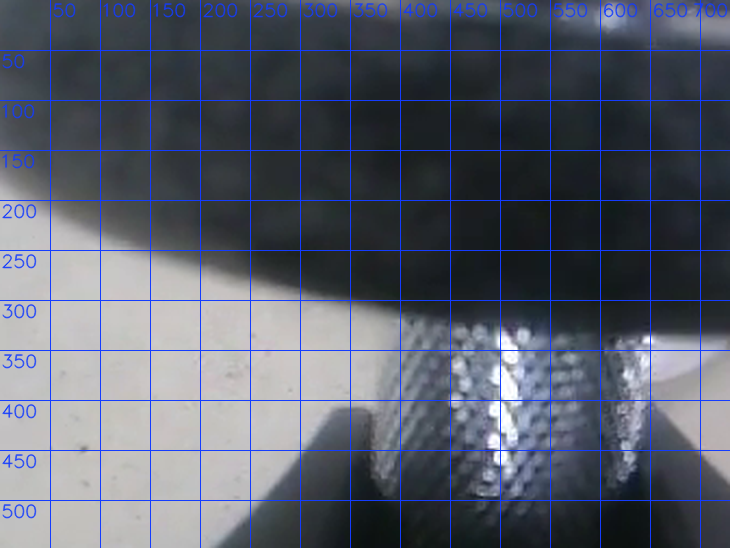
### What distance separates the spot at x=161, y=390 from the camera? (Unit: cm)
around 28.5cm

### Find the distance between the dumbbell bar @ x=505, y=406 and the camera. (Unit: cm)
around 9.6cm

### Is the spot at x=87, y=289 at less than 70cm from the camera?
yes

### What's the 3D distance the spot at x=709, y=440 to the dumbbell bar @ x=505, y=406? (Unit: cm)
around 15.6cm

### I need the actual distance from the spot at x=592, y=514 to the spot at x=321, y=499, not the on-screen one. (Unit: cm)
around 2.5cm

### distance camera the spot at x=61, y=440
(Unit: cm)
around 28.7cm

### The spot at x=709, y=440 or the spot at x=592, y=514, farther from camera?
the spot at x=709, y=440

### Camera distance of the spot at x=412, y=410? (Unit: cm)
around 10.0cm

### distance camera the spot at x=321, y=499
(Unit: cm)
around 9.9cm

